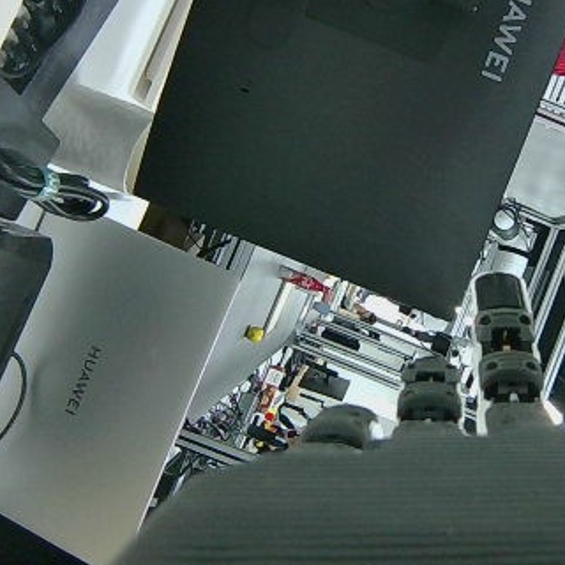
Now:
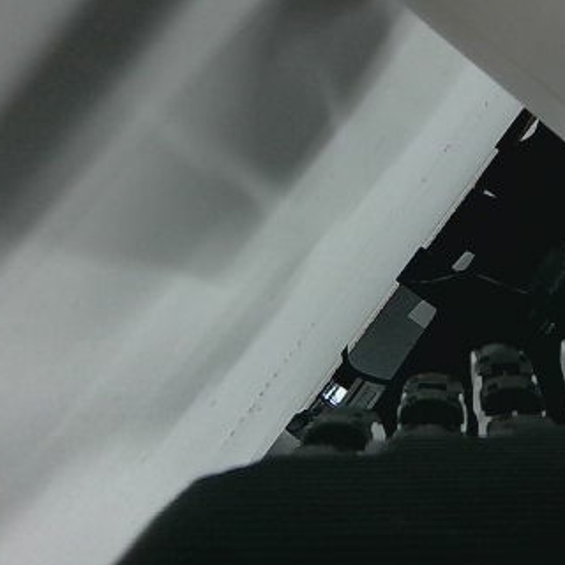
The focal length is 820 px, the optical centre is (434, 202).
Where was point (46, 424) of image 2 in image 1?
out of view
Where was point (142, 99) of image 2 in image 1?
out of view
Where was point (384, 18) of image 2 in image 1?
out of view
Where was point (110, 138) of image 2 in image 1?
out of view
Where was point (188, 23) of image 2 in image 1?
out of view
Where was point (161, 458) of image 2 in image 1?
out of view
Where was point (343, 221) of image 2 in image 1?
out of view
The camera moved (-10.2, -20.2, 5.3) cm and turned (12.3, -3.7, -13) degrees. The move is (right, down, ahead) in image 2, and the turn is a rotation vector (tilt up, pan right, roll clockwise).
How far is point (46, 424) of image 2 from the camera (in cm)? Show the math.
In image 1: out of view, so can't triangulate
Estimated depth ≈ 17.7 cm
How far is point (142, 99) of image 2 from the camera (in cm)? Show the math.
In image 1: out of view, so can't triangulate
Estimated depth ≈ 13.1 cm
